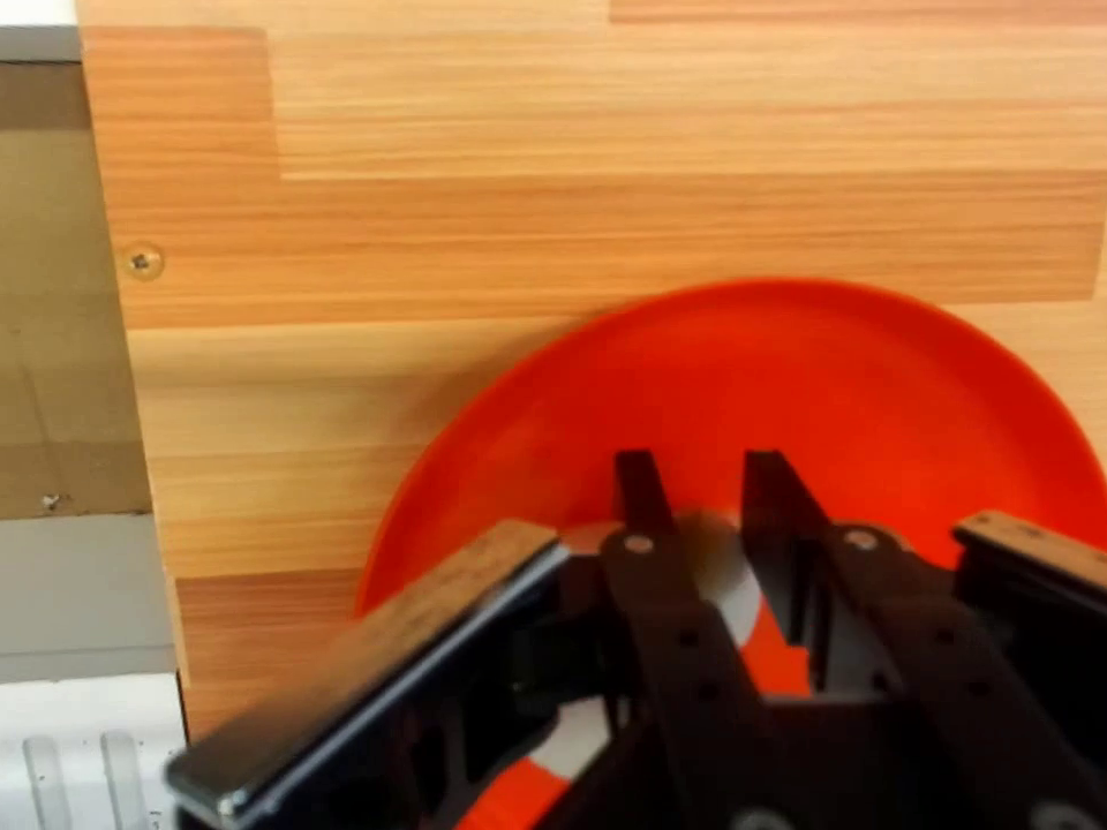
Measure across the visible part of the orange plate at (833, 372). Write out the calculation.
Actual size: about 14.3 cm
Edge pixels: (422, 457), (1065, 407)
Apparent size = sqrt((1065 - 422)^2 + (457 - 407)^2) = 645 px
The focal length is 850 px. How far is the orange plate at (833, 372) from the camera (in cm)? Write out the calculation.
Depth = focal length * actual size / apparent size = 850 * 14.3 / 645 = 18.8 cm
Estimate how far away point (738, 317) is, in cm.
18.8
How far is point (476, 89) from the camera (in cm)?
17.5
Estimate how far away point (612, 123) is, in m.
0.179
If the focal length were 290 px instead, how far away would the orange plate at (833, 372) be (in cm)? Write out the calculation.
Depth = focal length * actual size / apparent size = 290 * 14.3 / 645 = 6.4 cm
